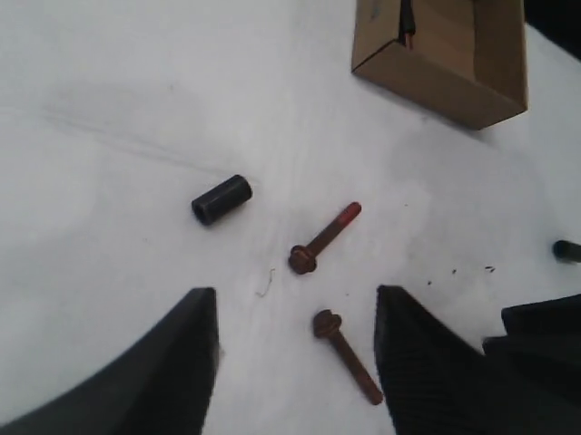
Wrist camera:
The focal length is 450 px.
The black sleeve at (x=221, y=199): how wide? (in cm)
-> 1.7 centimeters
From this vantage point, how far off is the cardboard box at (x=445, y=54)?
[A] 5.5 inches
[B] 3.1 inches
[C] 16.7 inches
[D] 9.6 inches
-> [C] 16.7 inches
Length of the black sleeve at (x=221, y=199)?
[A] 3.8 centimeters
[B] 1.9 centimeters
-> [A] 3.8 centimeters
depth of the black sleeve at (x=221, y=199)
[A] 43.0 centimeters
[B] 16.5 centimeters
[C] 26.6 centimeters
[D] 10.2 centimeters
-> [C] 26.6 centimeters
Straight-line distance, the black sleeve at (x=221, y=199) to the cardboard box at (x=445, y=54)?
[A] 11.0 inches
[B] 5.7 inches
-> [A] 11.0 inches
